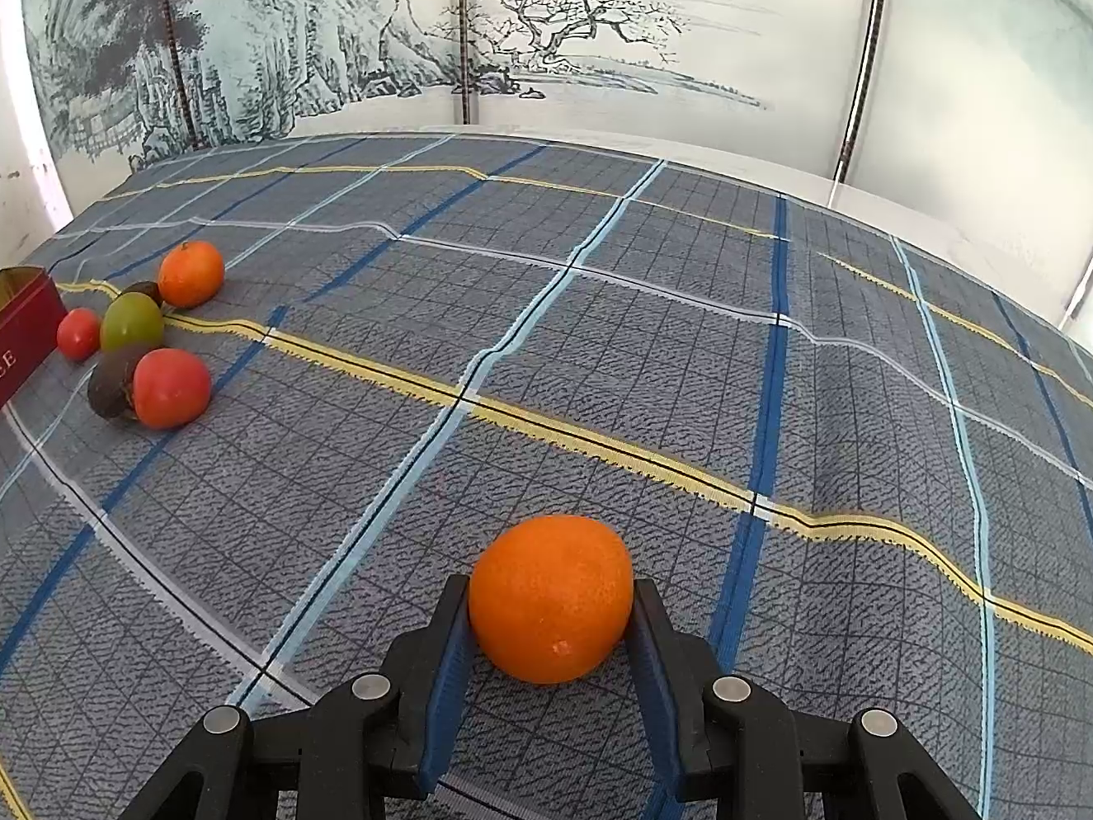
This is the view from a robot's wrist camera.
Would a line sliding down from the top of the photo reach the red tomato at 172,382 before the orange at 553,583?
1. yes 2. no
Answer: 1.
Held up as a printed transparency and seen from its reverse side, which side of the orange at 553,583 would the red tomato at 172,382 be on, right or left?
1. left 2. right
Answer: 2.
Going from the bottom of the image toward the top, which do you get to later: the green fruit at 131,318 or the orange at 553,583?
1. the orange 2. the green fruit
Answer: 2.
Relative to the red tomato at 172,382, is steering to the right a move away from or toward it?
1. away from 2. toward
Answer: 1.
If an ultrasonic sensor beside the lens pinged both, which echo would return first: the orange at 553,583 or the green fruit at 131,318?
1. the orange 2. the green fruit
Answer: 1.
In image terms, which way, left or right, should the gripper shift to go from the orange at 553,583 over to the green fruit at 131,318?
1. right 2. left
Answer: 2.
